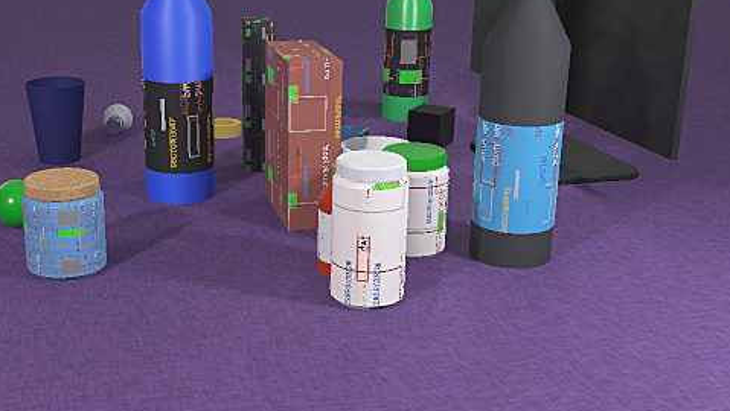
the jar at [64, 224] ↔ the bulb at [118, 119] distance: 57.4 cm
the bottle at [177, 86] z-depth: 126.2 cm
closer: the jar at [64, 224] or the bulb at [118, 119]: the jar
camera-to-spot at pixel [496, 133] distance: 110.2 cm
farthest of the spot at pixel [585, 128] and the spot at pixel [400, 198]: the spot at pixel [585, 128]
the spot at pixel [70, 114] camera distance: 144.2 cm
